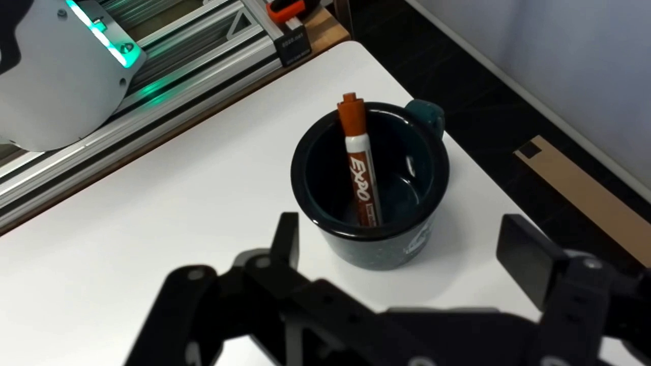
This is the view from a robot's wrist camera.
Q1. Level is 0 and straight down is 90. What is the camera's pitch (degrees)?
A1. 61 degrees

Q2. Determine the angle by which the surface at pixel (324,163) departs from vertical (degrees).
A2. 11 degrees

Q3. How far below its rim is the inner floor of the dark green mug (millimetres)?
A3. 79 millimetres

